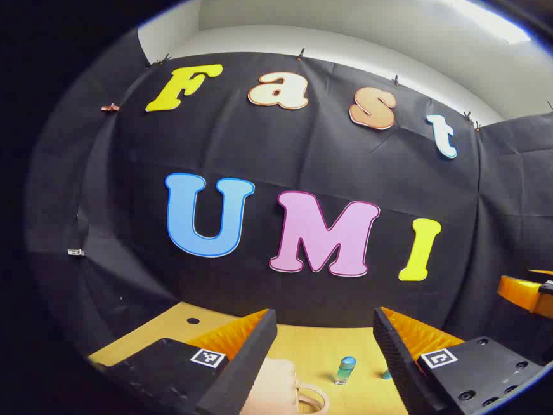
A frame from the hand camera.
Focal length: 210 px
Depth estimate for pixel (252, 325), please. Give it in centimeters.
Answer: About 11.0 cm
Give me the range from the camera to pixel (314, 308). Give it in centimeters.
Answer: About 67.3 cm
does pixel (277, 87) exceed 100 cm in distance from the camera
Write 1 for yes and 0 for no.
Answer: 0
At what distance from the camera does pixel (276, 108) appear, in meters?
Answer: About 0.697 m
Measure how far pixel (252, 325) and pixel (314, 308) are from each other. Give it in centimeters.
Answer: About 68.0 cm
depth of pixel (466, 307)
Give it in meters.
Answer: About 0.502 m
